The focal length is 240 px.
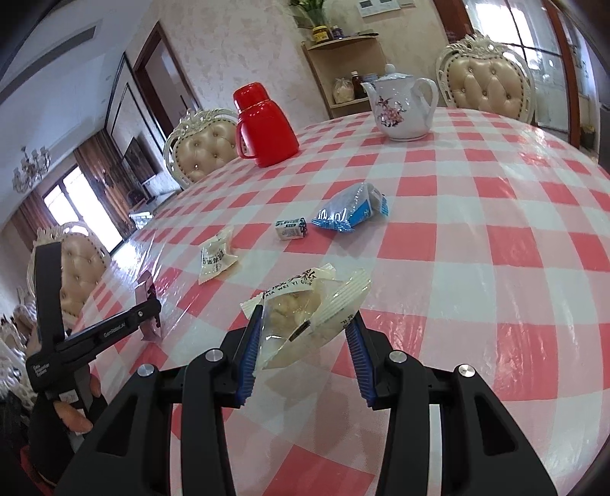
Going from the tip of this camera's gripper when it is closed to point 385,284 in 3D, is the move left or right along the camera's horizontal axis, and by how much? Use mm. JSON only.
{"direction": "right", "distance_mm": 65}

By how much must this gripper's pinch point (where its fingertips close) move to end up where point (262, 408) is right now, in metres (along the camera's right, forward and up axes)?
(-0.032, 0.010, -0.074)

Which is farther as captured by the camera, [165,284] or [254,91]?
[254,91]

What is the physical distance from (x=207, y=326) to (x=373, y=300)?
16.7 cm

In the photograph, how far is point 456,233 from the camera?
19.7 centimetres

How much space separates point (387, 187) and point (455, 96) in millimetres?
1074

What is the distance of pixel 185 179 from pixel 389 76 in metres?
1.166

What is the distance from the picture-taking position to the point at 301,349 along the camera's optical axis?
0.348 feet

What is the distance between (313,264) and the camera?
0.239 m

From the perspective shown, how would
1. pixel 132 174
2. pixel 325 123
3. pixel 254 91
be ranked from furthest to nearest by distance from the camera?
pixel 132 174
pixel 325 123
pixel 254 91

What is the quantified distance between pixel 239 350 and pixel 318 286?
0.198ft

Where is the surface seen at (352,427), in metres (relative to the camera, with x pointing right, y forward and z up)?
(0.028, 0.112, -0.106)

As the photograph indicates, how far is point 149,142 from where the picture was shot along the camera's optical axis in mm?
2335

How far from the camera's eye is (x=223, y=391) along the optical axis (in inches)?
2.44

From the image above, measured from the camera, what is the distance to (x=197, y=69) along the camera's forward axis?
118.0 centimetres

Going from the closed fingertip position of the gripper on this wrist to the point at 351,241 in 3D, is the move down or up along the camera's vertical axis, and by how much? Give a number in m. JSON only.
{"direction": "up", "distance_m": 0.050}

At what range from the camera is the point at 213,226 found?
16.52 inches

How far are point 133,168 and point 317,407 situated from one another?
465.6cm

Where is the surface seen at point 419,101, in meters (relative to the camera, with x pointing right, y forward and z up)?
(0.221, 0.350, 0.297)

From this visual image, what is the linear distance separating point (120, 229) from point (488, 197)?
544.3 centimetres

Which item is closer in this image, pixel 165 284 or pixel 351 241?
pixel 351 241

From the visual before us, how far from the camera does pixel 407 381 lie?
0.061 metres

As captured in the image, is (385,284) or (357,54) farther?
(357,54)

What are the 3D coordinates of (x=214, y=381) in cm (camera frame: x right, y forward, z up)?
(-3.0, 6.5, -4.2)

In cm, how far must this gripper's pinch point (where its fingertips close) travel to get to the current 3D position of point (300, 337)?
2.8

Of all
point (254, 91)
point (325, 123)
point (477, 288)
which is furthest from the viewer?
point (325, 123)

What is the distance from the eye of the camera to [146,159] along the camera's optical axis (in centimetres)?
269.6
